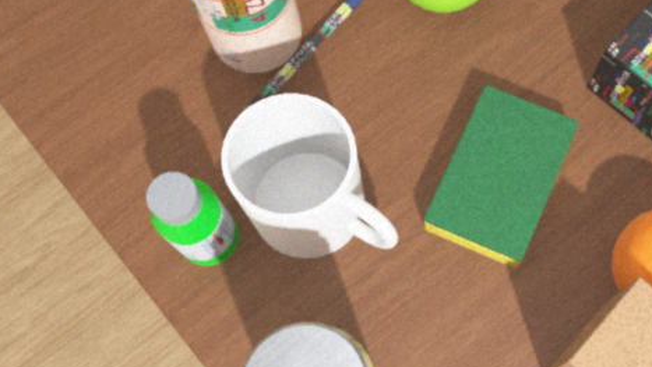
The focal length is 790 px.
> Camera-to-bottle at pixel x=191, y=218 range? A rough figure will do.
About 49cm
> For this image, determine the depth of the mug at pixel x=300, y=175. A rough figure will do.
About 58cm
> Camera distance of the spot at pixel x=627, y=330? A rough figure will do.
About 43cm
